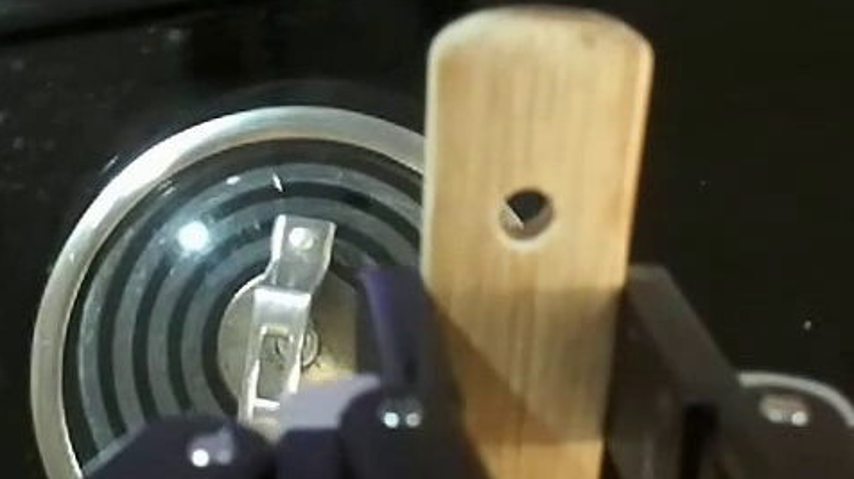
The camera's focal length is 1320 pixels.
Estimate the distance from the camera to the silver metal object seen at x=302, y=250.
approx. 41.7 cm

